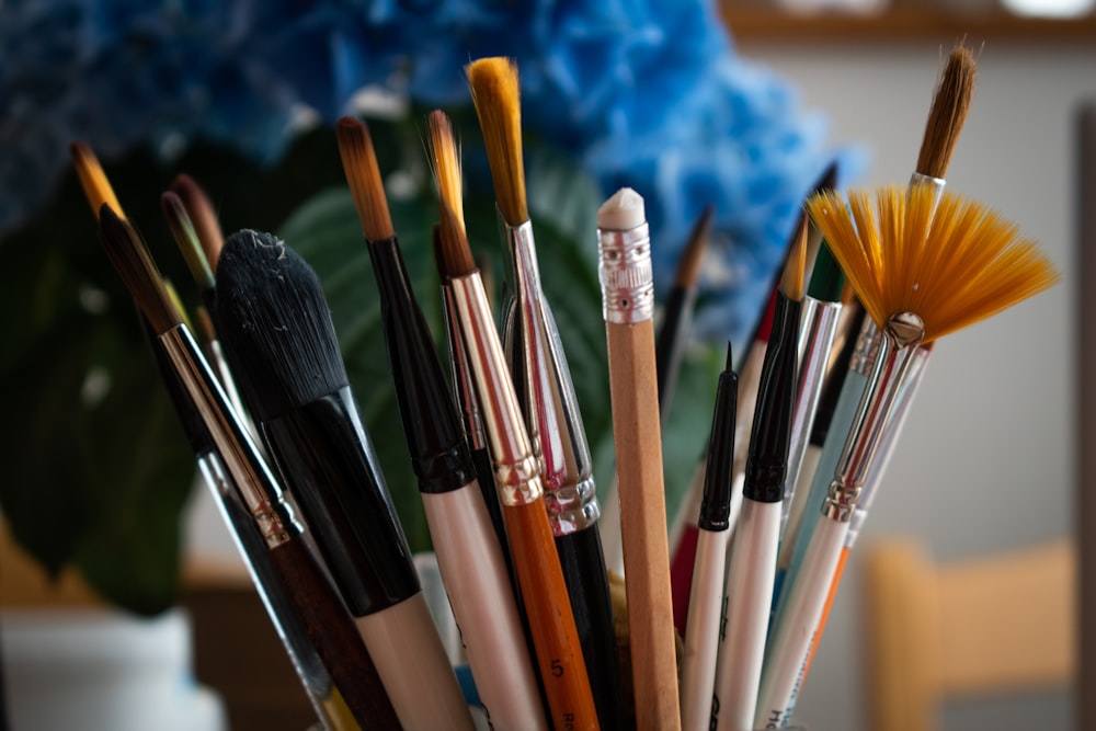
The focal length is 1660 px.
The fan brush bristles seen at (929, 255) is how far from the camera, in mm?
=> 269 mm, roughly.
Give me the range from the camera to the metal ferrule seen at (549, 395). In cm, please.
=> Roughly 27.0 cm from the viewpoint.
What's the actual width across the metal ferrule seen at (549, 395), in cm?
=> About 0.9 cm, judging by the image.
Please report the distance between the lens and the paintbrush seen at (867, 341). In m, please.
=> Roughly 0.291 m from the viewpoint.
